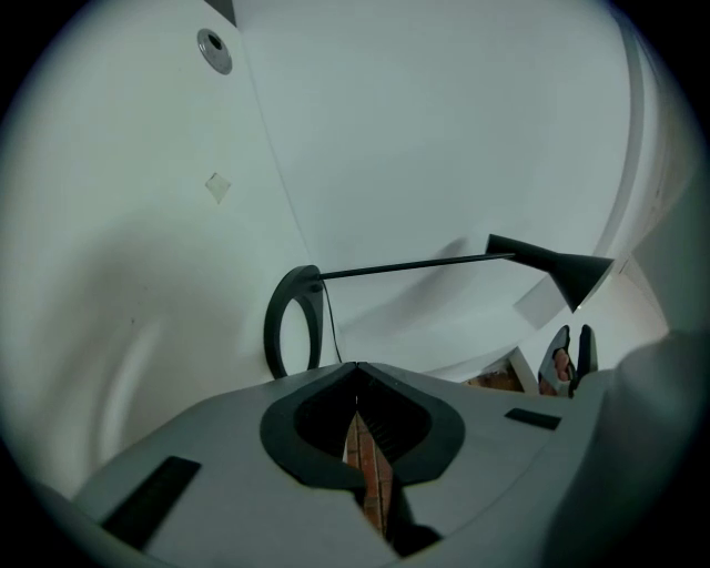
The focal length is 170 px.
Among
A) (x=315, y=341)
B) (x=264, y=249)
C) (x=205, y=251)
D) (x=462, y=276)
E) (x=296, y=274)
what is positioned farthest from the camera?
(x=462, y=276)

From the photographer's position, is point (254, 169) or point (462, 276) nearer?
point (254, 169)

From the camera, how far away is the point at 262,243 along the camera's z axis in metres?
0.180

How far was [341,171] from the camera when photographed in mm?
238

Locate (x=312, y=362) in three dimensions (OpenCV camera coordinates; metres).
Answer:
(-0.070, 0.133, 0.256)

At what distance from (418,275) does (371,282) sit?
4.59 inches

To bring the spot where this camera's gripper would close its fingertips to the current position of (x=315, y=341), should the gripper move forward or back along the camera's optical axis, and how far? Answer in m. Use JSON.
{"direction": "forward", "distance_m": 0.163}

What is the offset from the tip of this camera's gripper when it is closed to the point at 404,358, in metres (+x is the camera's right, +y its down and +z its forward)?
(0.142, 0.181, 0.360)

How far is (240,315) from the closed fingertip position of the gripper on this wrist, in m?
0.113

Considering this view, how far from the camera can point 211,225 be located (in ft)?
0.350

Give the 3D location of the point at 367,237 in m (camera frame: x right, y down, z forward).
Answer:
(0.025, -0.086, 0.322)

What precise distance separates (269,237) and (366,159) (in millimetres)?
189

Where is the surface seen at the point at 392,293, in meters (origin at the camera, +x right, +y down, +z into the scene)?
(0.094, 0.030, 0.416)

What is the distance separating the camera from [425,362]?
45.2cm

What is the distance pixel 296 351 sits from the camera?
22.3 cm

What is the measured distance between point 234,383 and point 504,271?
0.624m

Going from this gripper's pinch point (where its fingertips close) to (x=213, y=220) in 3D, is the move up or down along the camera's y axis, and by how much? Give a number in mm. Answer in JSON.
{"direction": "up", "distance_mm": 104}

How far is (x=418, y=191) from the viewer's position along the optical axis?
26.4cm

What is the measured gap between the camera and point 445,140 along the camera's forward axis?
205 millimetres

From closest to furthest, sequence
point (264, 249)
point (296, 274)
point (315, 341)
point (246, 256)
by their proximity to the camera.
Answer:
point (246, 256) < point (264, 249) < point (296, 274) < point (315, 341)

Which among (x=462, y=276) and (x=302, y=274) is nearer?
(x=302, y=274)

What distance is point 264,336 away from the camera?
6.09 inches

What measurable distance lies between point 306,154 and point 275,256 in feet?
0.545

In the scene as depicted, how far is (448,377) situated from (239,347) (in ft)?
2.125

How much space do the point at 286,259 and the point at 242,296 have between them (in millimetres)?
112

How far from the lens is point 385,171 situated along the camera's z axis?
0.792 feet

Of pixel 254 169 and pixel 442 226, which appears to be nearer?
pixel 254 169
